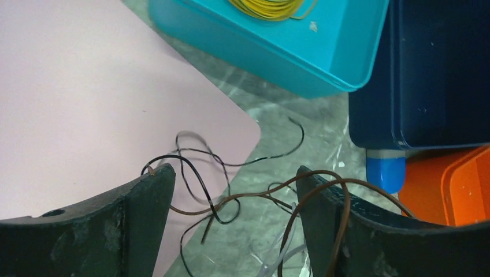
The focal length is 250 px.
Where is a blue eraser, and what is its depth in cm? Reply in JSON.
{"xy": [385, 167], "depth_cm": 27.4}
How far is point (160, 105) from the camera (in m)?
0.198
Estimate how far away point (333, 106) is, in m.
0.271
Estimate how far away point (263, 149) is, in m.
0.236
